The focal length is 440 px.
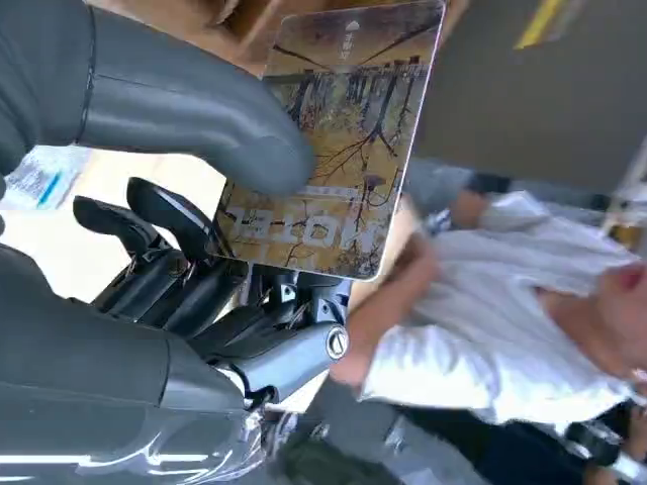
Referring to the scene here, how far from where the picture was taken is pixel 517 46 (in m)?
0.444

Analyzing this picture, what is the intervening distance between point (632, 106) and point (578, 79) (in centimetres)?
5.6

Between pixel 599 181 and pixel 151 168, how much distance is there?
13.40 inches

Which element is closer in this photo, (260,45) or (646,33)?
(260,45)

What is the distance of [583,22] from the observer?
411mm

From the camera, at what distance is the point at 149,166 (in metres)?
0.319

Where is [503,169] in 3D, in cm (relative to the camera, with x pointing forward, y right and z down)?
(39.5, 16.0, -6.5)

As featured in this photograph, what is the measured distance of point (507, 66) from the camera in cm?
44.2

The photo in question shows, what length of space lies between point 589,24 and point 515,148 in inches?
5.33

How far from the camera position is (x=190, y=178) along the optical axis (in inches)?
13.79

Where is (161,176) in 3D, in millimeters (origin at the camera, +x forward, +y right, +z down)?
(331, -125, -51)

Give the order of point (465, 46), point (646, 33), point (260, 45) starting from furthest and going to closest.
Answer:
point (465, 46)
point (646, 33)
point (260, 45)

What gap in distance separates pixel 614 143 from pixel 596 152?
0.040ft

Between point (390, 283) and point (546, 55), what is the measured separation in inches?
14.14

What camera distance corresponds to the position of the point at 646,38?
36.8 cm

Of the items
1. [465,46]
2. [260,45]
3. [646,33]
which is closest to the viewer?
[260,45]

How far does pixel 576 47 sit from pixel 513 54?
5.8cm

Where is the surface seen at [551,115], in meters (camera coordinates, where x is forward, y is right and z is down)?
(0.389, 0.199, -0.111)

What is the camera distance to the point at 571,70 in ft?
1.302

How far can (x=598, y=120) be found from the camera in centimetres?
36.1

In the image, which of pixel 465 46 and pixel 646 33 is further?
pixel 465 46

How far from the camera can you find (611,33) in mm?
389
